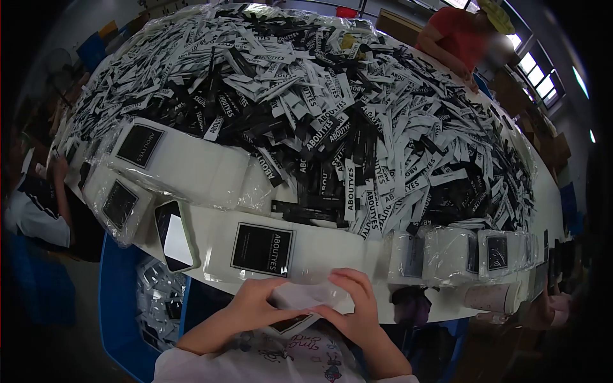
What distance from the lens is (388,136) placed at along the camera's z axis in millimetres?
391

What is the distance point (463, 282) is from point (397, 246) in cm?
20.3

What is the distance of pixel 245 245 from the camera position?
0.333 metres

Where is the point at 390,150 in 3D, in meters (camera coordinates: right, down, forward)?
(0.191, -0.088, 0.391)

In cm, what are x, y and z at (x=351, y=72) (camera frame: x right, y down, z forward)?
(13.3, -32.4, 45.5)

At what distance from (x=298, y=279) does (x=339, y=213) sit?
153 millimetres

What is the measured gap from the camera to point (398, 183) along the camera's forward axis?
38.1 cm

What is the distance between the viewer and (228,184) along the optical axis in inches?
13.58

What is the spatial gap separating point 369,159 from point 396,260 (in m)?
0.217

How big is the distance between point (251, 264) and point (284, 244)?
0.070 m

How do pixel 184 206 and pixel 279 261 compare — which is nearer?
pixel 279 261

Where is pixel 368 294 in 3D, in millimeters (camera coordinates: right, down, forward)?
(86, 135, 220)

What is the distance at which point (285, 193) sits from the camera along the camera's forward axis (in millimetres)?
402

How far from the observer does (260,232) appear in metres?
0.344

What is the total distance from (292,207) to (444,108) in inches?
20.64

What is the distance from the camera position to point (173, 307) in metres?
0.541

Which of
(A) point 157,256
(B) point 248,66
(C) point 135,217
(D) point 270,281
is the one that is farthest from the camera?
(B) point 248,66

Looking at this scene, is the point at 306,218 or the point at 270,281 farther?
the point at 306,218

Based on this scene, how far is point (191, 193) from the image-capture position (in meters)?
0.322

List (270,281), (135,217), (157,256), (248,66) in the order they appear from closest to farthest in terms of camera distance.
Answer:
(270,281) → (135,217) → (157,256) → (248,66)

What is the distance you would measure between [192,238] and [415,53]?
49.08 inches

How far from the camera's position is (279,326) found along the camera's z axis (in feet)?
0.942
